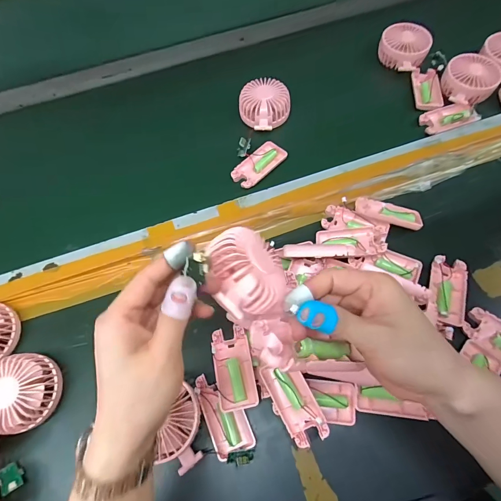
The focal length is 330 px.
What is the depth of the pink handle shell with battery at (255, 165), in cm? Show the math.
Edge pixels: (235, 182), (278, 146)
True size ≈ 9.1 cm
Size in pixels = √((278 - 235)² + (182 - 146)²) = 56 px
Depth = focal length · true size / size in pixels = 330 · 9.1 / 56 = 53.6 cm
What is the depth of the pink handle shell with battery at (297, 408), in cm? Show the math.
Edge pixels: (265, 367), (307, 448)
True size ≈ 10.5 cm
Size in pixels = √((307 - 265)² + (448 - 367)²) = 91 px
Depth = focal length · true size / size in pixels = 330 · 10.5 / 91 = 38.1 cm
